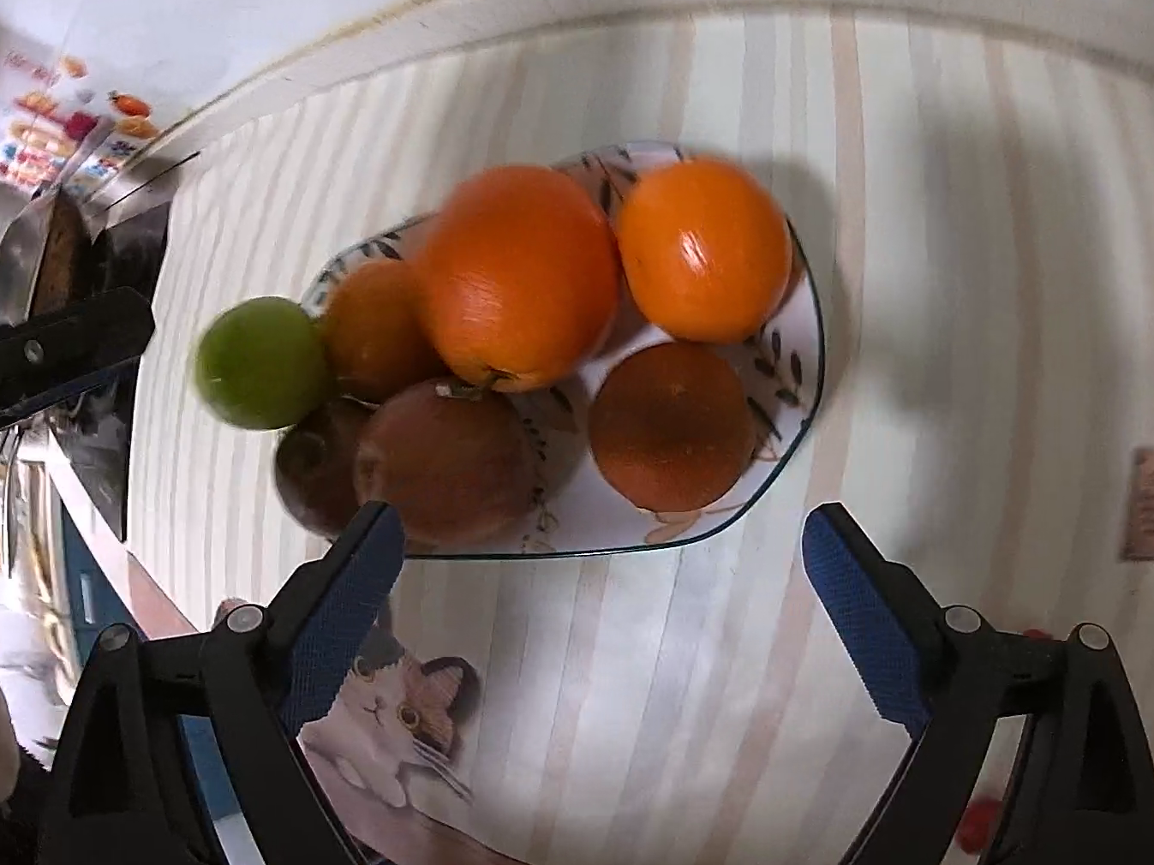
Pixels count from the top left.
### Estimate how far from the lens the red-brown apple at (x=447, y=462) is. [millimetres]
168 mm

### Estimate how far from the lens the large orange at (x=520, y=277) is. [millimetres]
158 mm

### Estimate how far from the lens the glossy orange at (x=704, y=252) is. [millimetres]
151 mm

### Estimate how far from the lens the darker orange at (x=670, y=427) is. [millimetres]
150 mm

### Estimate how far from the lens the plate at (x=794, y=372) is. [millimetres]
173 mm

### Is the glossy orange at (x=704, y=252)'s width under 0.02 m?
nope

